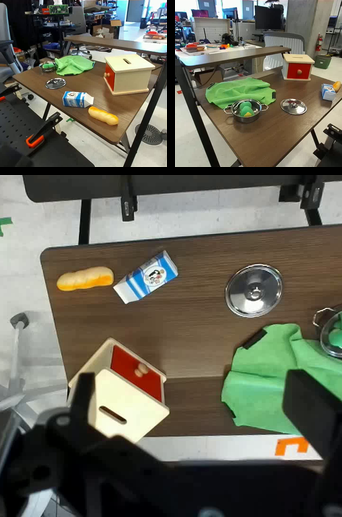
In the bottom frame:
The real-world width of the lid at (253, 290) is close to 0.097m.
